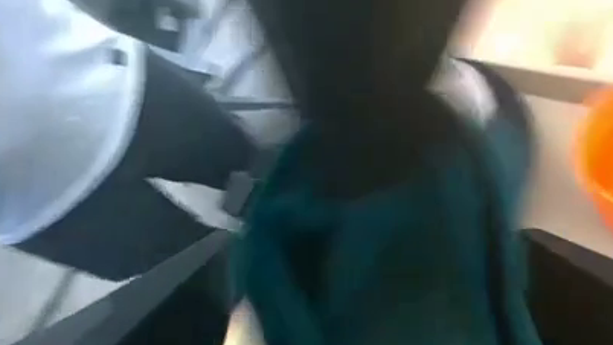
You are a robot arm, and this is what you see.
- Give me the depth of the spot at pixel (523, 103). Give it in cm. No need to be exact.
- 42cm
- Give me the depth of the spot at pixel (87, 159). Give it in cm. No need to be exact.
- 70cm
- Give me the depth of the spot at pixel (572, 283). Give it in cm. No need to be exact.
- 8cm
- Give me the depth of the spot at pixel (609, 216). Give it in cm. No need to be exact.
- 29cm
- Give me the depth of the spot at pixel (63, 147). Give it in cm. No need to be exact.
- 67cm
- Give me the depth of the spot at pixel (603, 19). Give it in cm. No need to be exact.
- 42cm
